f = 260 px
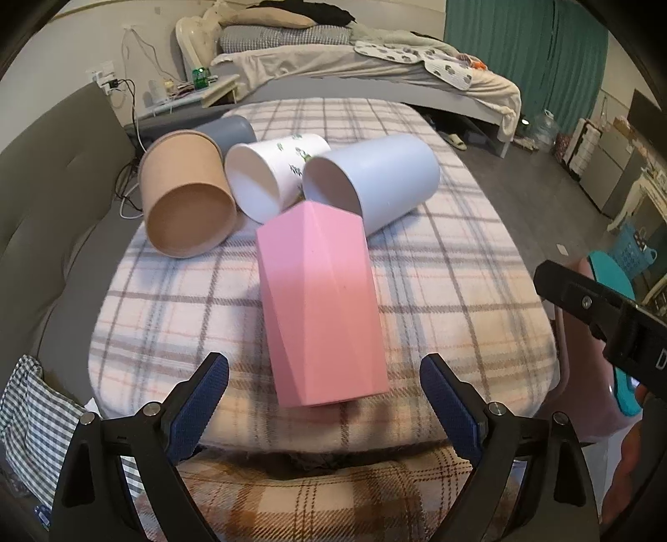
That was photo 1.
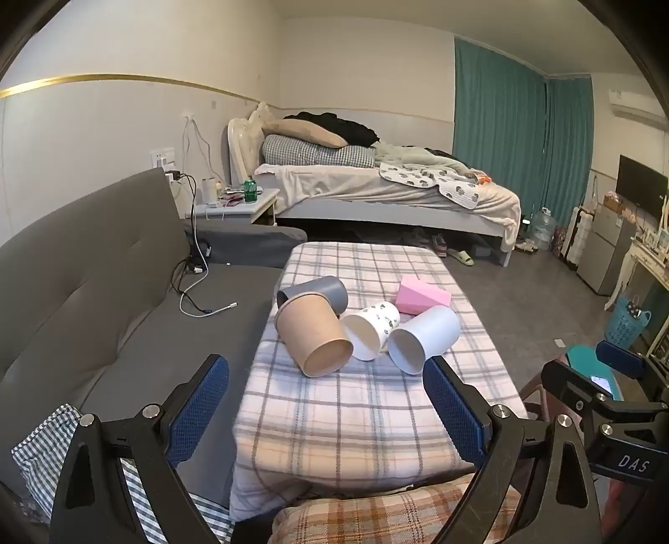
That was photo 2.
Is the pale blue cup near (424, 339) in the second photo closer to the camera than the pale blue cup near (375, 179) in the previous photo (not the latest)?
No.

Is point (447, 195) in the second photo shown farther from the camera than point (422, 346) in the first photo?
Yes.

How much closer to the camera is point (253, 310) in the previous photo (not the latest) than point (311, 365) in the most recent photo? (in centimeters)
14.5 cm.

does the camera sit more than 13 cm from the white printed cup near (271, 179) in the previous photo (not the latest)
Yes.

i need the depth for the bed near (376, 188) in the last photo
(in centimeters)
~157.6 cm.

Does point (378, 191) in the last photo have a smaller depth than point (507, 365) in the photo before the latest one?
No.

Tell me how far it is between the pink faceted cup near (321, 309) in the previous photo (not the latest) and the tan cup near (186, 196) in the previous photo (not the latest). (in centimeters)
~12.8 cm.

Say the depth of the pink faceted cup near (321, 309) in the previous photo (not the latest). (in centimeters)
~10.9 cm.

